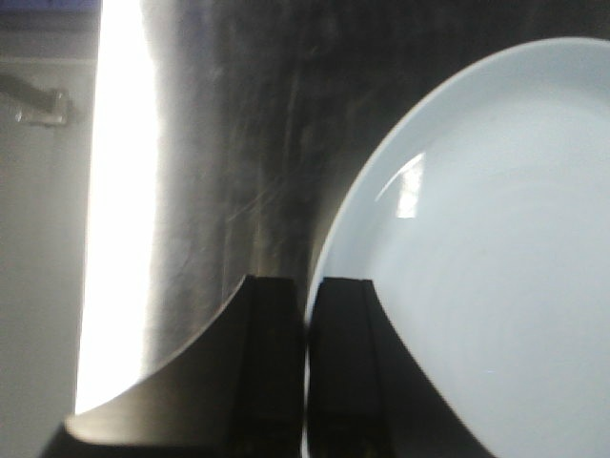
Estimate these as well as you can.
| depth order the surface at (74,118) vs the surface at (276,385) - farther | the surface at (74,118) |
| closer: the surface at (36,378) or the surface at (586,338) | the surface at (586,338) |
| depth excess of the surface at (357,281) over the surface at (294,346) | 0.9 inches |
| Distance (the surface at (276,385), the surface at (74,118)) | 45.2 inches |
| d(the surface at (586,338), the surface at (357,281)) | 3.8 inches |
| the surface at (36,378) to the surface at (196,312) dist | 37.9 inches |
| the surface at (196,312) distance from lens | 7.7 inches |
